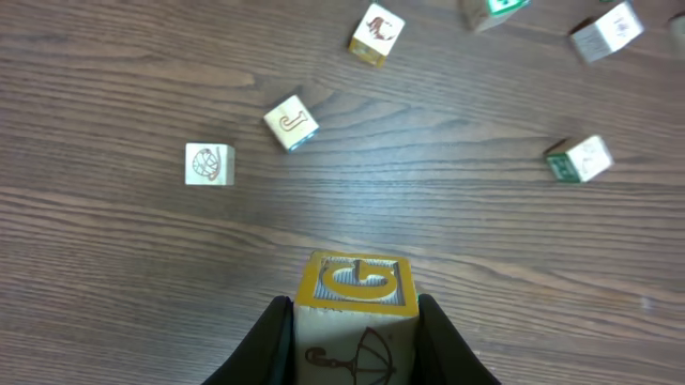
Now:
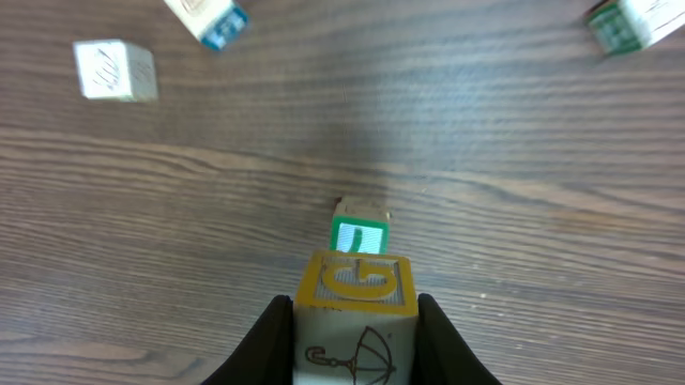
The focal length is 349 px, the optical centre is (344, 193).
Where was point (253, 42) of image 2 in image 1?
[317, 148]
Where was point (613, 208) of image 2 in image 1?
[565, 285]
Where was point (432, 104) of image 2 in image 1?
[445, 205]
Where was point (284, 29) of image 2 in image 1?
[342, 142]
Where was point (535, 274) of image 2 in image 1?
[515, 335]
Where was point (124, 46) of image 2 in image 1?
[227, 148]
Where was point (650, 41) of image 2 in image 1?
[584, 178]
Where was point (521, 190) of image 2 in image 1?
[505, 270]
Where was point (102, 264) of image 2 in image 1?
[153, 326]
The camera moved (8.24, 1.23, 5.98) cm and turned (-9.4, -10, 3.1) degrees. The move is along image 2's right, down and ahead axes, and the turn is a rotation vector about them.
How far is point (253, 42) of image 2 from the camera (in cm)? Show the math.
Same point in image 1: (317, 148)
Lens distortion: small
Corrected for the turn = (317, 148) rotated by (9.4, 10, -3.1) degrees = (374, 88)
Shift in x = 374 - 253 = 121 px
Pixels from centre = 374 - 344 = 30 px
Depth = (focal length * move right - pixels from centre * move ahead) / shift = (349 * 8.24 - 30 * 5.98) / 121 = (2875.76 - 179.4) / 121 = 2696.36 / 121 = 22.3 cm
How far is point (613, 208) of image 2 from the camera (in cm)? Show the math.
Same point in image 1: (565, 285)
Lens distortion: small
Corrected for the turn = (565, 285) rotated by (9.4, 10, -3.1) degrees = (657, 219)
Shift in x = 657 - 613 = 44 px
Pixels from centre = 657 - 344 = 313 px
Depth = (focal length * move right - pixels from centre * move ahead) / shift = (349 * 8.24 - 313 * 5.98) / 44 = (2875.76 - 1871.74) / 44 = 1004.02 / 44 = 22.8 cm
